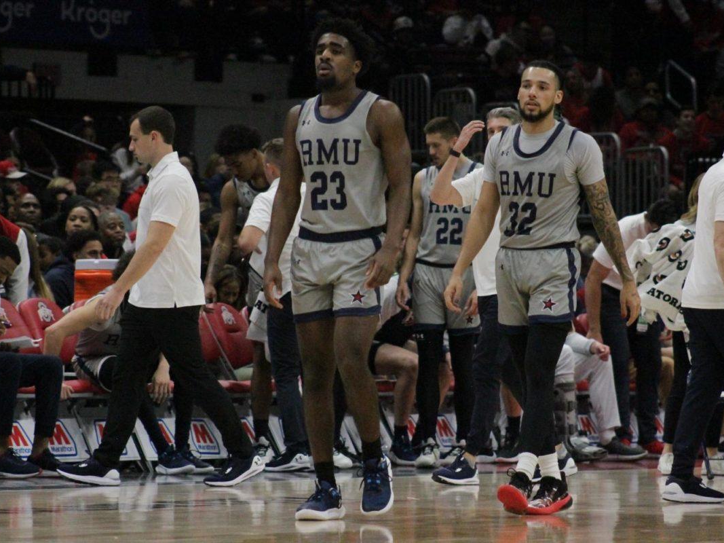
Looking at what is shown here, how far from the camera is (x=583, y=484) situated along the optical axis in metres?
15.2

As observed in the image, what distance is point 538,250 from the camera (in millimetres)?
11887

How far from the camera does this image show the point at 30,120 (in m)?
31.0

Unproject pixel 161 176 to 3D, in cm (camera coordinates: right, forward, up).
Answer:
(-106, 1387, 50)

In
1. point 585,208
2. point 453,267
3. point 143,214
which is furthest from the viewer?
point 585,208

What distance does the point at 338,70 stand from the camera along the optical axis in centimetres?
1136

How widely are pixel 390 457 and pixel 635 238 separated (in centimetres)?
250

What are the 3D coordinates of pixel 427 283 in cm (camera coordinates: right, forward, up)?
(42, 1695, -8)

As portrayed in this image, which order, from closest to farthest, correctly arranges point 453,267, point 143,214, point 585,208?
point 143,214 → point 453,267 → point 585,208

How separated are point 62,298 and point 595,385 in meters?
4.01

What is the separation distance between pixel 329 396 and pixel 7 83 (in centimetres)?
2103

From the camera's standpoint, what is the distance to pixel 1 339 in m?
16.1

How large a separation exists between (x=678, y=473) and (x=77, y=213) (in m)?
8.28

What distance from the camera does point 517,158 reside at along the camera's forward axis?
12.0 meters

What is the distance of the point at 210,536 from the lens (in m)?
10.2

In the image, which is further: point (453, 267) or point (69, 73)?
point (69, 73)

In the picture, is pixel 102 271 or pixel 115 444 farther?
pixel 102 271

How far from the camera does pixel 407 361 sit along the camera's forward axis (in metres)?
18.0

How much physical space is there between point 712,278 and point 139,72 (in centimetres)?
2252

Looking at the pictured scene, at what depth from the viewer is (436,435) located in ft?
62.1

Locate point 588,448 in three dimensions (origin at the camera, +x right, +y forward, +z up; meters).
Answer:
(1.64, 18.91, -1.28)

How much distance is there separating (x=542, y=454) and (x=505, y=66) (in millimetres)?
21372

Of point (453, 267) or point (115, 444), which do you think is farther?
point (453, 267)
